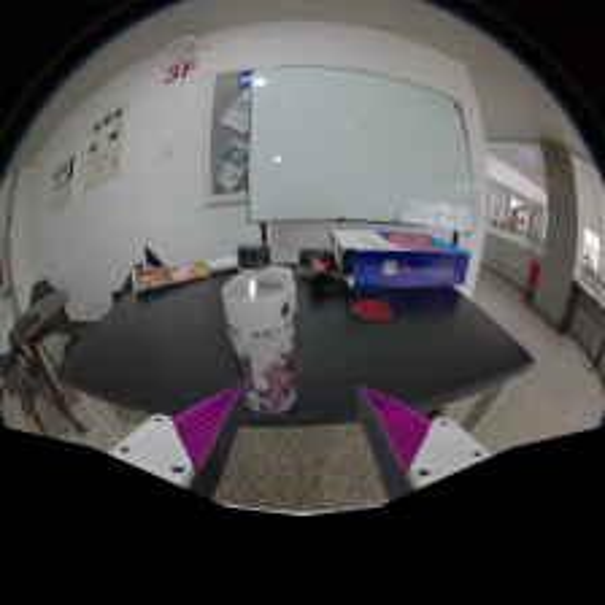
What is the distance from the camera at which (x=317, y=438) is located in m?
1.025

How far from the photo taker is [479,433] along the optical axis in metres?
0.877

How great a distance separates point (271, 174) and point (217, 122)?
71.3cm

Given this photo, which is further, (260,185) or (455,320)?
(260,185)

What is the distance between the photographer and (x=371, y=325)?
0.441 meters

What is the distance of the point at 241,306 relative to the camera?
0.199 metres

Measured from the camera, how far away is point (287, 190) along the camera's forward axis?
969 mm

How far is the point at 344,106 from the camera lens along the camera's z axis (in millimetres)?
833

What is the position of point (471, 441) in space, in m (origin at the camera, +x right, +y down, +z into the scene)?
(0.075, 0.062, 0.069)

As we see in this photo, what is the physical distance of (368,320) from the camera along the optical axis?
0.458m

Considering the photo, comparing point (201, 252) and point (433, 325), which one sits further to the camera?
point (201, 252)

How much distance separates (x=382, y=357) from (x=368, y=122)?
110.3 centimetres

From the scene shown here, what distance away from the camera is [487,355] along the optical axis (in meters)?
0.331

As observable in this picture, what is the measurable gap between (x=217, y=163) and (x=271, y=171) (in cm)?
56.3

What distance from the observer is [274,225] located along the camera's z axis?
4.633ft

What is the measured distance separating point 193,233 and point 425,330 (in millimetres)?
1507

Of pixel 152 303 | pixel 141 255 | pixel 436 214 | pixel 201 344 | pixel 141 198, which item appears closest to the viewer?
pixel 201 344

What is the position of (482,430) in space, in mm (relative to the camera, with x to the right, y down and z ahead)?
(1036, 747, 884)

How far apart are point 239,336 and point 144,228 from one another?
1.697 m

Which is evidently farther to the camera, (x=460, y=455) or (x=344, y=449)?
(x=344, y=449)

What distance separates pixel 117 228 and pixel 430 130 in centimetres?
222.2

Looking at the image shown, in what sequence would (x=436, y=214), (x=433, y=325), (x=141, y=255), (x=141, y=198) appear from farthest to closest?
(x=141, y=255) → (x=141, y=198) → (x=436, y=214) → (x=433, y=325)

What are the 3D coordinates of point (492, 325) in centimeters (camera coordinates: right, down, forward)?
(45.3, 5.6, 42.2)
